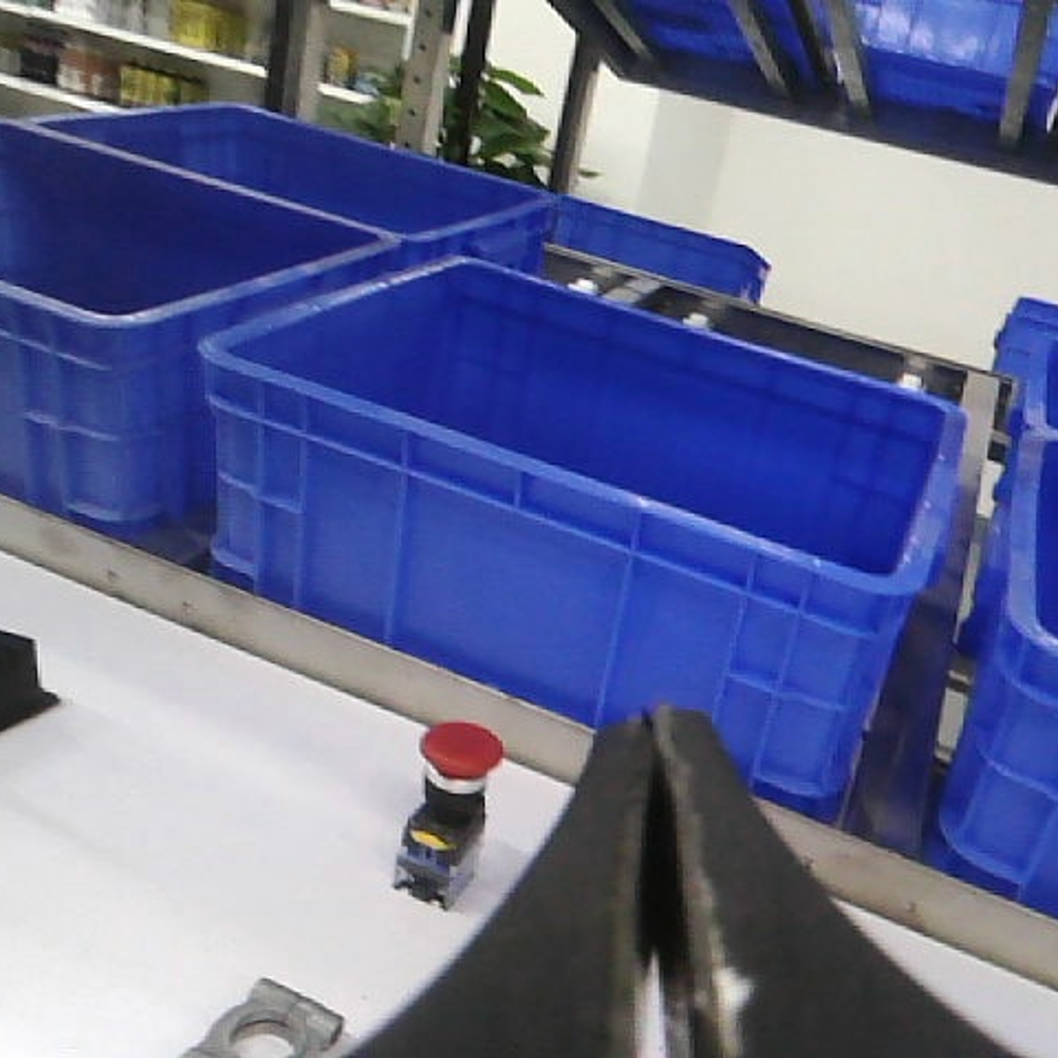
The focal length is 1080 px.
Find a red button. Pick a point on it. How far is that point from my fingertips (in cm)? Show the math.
Where the fingertips would meet: at (662, 802), depth ~ 11.7 cm
Red button: at (461, 750), depth ~ 49.5 cm
Forward = object depth - fingertip depth = 49.5 - 11.7 = 37.8 cm
Right of the fingertips ~ -8.2 cm
Down from the fingertips ~ 8.0 cm
Straight-line distance = sqrt(forward**2 + right**2 + down**2) = sqrt(37.8**2 + (-8.2)**2 + 8.0**2) = 39.5 cm
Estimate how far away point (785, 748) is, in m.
0.588
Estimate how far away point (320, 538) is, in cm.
64.6
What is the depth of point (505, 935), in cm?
7.5
